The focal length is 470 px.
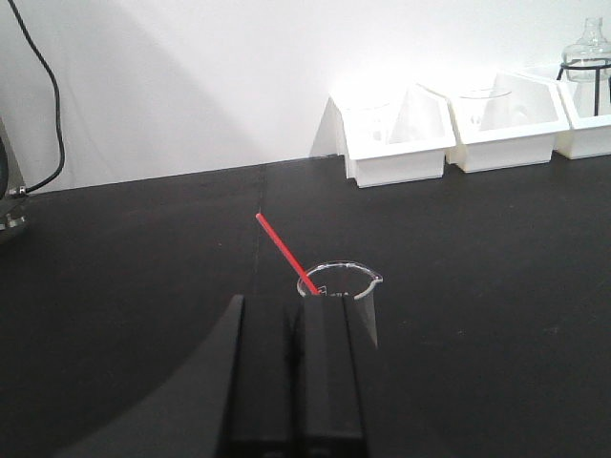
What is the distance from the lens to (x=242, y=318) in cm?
10.2

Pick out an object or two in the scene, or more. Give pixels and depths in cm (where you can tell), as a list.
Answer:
- black cable (57, 107)
- red spoon (284, 246)
- white wall (192, 77): 85.0 cm
- glass beaker (355, 287)

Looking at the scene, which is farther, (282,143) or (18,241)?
(282,143)

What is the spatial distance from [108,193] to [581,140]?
77.7 cm

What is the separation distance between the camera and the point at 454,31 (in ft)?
2.756

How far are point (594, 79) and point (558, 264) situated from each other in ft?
1.288

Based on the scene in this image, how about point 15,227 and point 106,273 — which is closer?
point 106,273

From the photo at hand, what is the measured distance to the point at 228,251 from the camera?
0.577 meters

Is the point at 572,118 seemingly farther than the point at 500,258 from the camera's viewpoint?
Yes

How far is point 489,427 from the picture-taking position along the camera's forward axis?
30.2cm

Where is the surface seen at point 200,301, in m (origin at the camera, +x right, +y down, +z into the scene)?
(-0.097, 0.094, 0.481)

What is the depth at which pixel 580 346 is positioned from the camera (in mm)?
356

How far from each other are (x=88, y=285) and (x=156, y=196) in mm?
287

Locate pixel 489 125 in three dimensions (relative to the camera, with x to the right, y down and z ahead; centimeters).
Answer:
(29.7, -12.8, 72.7)

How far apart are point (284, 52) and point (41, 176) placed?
513 millimetres

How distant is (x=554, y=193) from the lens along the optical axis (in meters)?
0.612

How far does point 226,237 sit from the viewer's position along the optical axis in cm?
61.7

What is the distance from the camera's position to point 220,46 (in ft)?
2.730
